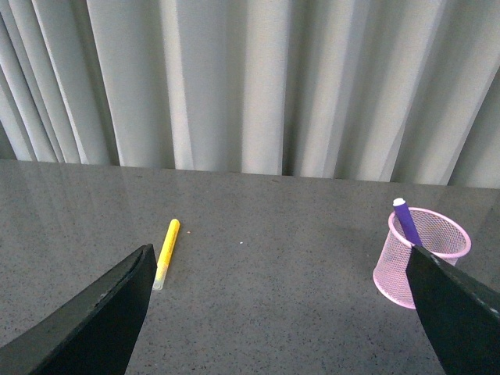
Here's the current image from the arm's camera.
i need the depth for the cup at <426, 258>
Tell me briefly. It's 3.6 inches away.
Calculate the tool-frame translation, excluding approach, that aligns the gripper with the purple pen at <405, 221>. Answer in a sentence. The gripper should go 7.2 inches to the right and 6.0 inches down.
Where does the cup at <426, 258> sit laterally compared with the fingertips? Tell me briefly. Around 1.7 inches to the right.
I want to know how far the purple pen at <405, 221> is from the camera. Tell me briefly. Its depth is about 15.0 inches.
